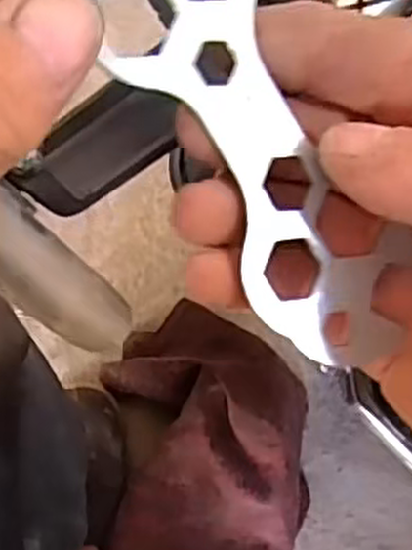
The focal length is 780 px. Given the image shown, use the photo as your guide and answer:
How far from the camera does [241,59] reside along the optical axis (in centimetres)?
18.6

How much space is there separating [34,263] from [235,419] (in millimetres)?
445

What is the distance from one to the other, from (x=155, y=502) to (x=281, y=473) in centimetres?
10.9

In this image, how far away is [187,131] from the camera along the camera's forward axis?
0.19m

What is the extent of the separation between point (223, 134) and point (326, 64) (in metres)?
0.03

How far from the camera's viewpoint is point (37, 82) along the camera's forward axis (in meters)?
0.15

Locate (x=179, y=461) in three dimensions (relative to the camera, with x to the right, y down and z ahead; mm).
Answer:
(-21, 148, 607)

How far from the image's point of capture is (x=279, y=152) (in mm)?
187

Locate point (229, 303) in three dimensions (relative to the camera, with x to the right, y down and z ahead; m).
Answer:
(0.006, 0.007, 0.190)

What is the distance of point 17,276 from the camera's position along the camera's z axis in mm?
177

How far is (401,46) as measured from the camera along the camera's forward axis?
0.19 metres

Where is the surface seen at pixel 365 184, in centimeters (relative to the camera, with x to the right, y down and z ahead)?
(3.4, -1.8, 17.6)

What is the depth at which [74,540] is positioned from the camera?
552 mm

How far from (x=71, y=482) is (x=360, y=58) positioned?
1.420ft

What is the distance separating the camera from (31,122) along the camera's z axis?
5.82 inches

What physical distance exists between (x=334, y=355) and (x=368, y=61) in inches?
2.61

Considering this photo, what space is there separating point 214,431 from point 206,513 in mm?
93

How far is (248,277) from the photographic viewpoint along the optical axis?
0.613ft
